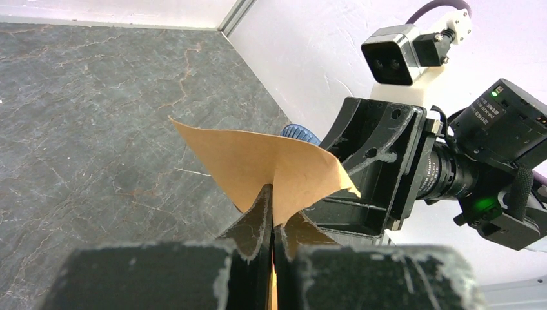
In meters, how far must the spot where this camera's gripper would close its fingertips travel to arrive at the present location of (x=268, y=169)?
0.03

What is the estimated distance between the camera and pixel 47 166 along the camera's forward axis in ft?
1.07

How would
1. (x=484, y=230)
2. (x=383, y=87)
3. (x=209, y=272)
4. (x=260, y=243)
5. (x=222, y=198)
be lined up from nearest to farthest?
(x=209, y=272)
(x=260, y=243)
(x=383, y=87)
(x=484, y=230)
(x=222, y=198)

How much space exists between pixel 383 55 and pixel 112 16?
0.52 meters

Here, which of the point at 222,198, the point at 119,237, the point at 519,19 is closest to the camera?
the point at 119,237

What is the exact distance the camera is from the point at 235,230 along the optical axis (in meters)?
0.09

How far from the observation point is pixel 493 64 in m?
0.57

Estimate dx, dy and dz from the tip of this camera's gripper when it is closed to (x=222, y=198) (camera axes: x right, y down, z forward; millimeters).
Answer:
(-92, 55, 329)

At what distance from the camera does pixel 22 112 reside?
34.0 centimetres

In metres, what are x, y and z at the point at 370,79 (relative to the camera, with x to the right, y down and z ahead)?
(0.228, -0.187, 0.684)

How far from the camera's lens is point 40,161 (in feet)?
1.07

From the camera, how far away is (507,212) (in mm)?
242

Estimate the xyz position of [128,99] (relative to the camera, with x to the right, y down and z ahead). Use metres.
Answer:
(-0.244, -0.091, 0.452)

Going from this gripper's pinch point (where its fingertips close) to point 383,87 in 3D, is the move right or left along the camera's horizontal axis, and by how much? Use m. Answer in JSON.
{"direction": "right", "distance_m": 0.091}

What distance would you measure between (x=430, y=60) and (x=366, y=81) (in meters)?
0.51

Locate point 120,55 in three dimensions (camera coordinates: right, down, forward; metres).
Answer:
(-0.276, -0.176, 0.487)

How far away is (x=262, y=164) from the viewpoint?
0.414 ft

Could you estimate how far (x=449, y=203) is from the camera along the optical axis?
708 mm

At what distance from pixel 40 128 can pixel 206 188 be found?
9.12 inches

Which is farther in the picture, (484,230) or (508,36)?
(508,36)

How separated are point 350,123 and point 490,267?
755 millimetres

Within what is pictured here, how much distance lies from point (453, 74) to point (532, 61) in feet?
0.42

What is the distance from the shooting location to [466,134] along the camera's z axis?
0.23 meters

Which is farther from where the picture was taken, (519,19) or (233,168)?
(519,19)

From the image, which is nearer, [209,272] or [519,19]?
[209,272]

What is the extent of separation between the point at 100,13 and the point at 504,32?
0.76m

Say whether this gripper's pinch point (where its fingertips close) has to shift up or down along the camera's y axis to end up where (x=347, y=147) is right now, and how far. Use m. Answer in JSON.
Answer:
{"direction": "up", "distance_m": 0.025}
